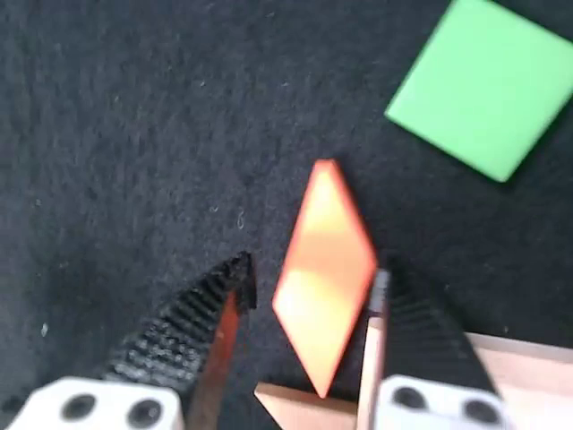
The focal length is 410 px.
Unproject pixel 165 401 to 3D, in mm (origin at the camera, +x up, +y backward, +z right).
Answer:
(-35, -74, -21)

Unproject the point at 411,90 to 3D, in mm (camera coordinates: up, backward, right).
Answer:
(33, -114, 36)

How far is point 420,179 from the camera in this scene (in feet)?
0.41

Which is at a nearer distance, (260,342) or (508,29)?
(508,29)

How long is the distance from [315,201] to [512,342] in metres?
0.07

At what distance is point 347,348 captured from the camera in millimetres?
140

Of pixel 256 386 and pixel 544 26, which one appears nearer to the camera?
pixel 544 26

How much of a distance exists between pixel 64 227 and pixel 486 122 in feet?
0.51

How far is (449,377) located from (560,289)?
0.199 ft

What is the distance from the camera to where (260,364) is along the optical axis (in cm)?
15.1

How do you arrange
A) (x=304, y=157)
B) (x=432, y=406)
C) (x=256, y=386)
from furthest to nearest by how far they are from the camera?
(x=256, y=386)
(x=304, y=157)
(x=432, y=406)

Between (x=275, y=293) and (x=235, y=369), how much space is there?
3.7cm

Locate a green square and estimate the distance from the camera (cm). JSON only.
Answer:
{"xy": [483, 85], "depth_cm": 10.8}

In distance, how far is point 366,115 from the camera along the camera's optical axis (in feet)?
0.41

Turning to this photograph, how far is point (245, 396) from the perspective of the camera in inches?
6.10

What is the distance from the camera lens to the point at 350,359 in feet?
0.46

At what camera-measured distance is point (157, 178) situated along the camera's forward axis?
148 millimetres

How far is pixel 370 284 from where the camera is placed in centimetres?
13.0
